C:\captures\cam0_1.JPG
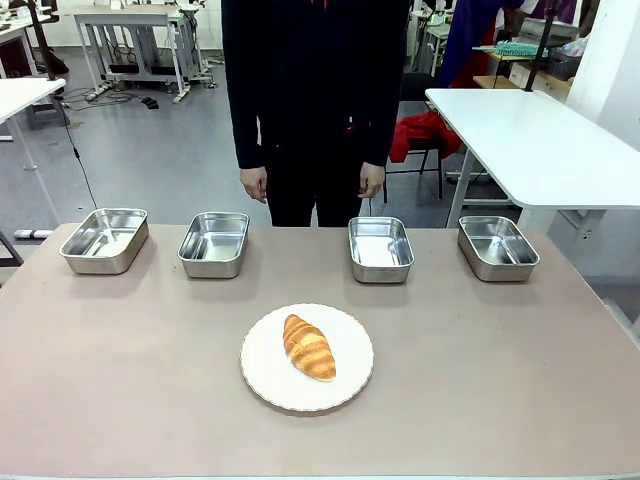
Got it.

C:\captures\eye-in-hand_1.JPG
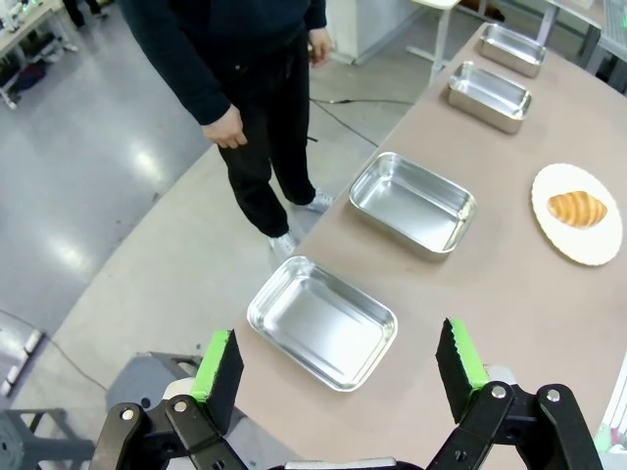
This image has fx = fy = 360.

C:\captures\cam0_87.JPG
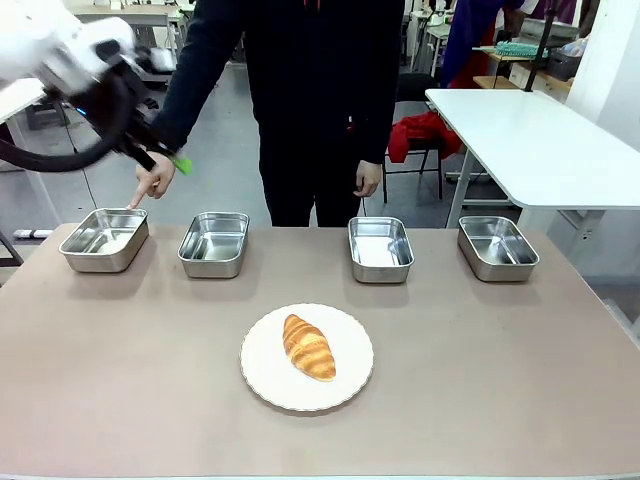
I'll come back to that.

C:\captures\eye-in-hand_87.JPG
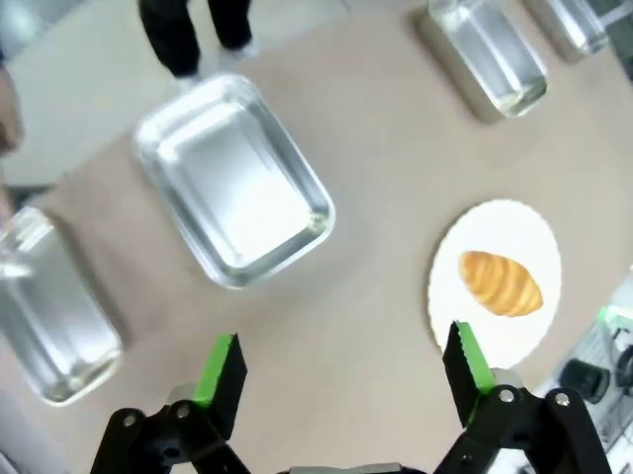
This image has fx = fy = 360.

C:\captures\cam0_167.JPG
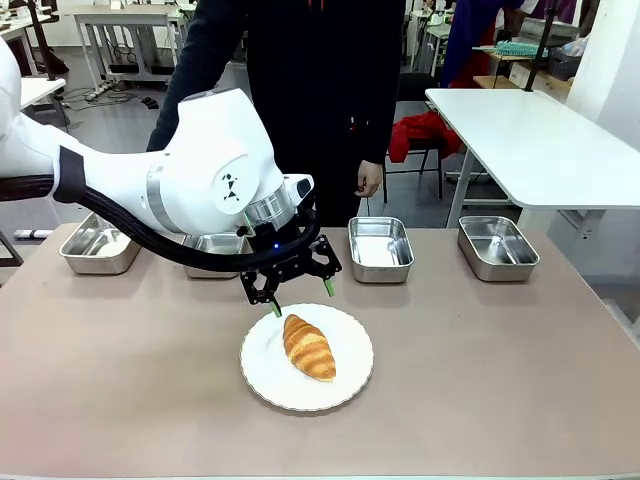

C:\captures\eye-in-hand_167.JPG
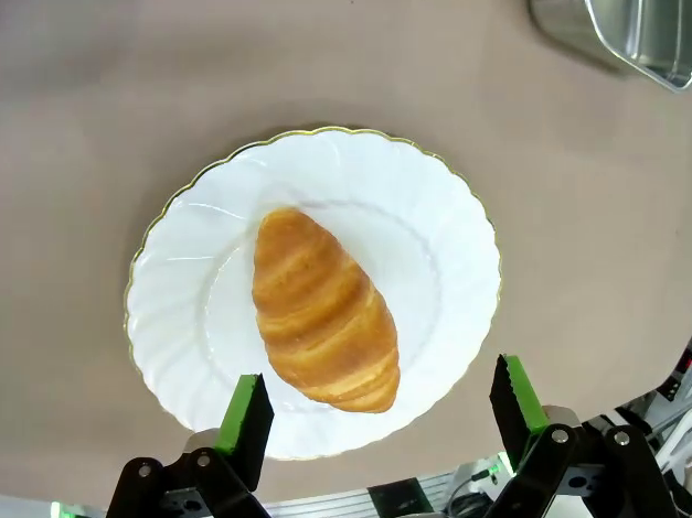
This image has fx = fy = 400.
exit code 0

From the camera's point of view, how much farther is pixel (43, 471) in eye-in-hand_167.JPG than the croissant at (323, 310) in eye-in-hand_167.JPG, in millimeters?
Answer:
Just about 43 millimeters.
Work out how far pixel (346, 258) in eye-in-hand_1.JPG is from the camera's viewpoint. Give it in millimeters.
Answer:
557 millimeters, roughly.
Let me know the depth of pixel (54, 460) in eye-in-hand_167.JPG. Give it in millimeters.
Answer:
226 millimeters from the camera.
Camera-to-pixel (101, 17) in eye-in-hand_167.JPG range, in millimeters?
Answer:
About 132 millimeters.
